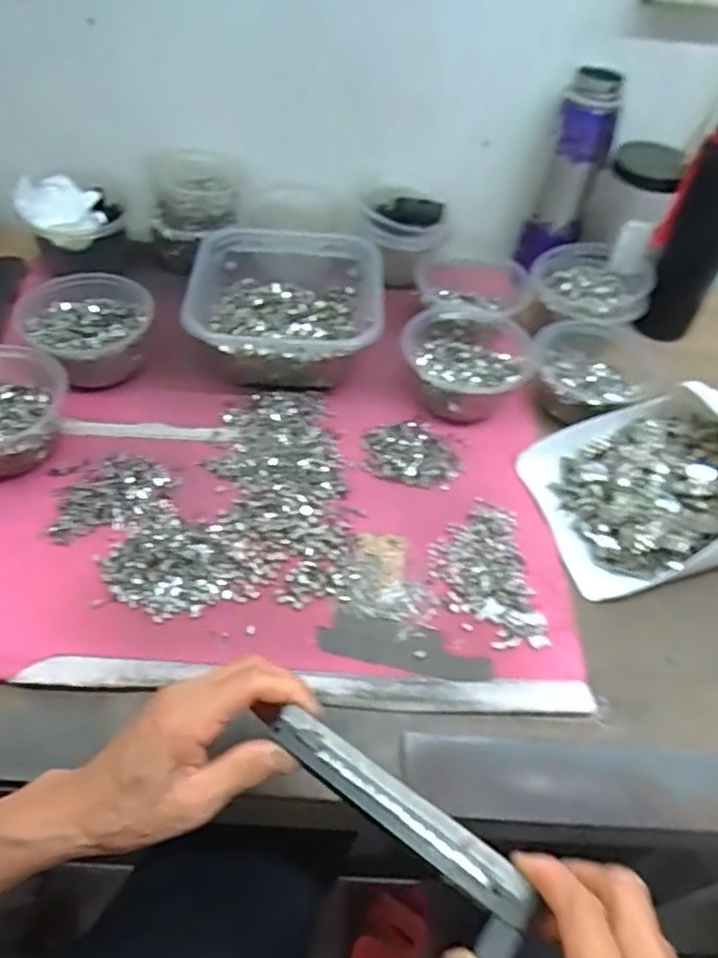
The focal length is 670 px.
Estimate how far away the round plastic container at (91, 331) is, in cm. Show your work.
Edge pixels: (11, 320), (153, 320)
Real size ≈ 13.3 cm
Size in the image = 153 − 11 = 142 px
Distance = focal length × real size / size in the image = 670 × 13.3 / 142 = 62.8 cm
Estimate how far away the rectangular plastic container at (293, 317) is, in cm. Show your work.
Edge pixels: (180, 308), (384, 308)
Real size ≈ 19.8 cm
Size in the image = 384 − 180 = 204 px
Distance = focal length × real size / size in the image = 670 × 19.8 / 204 = 65.0 cm
